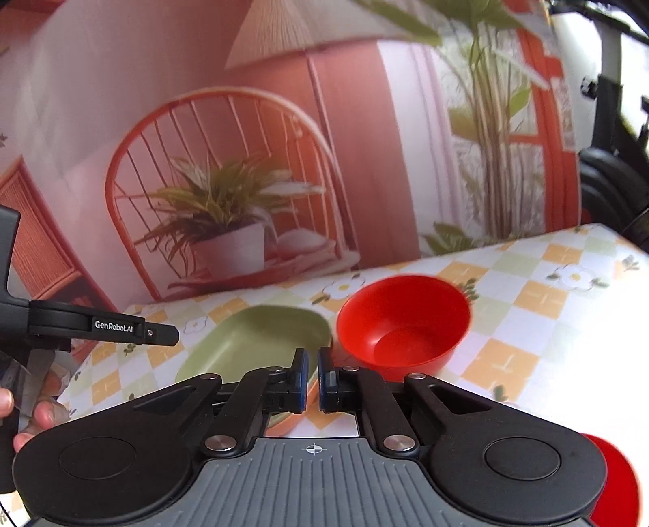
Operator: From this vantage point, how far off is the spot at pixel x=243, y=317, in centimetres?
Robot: 34 centimetres
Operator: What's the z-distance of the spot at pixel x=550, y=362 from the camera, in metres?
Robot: 0.20 metres
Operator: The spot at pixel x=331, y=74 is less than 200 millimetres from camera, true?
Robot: no
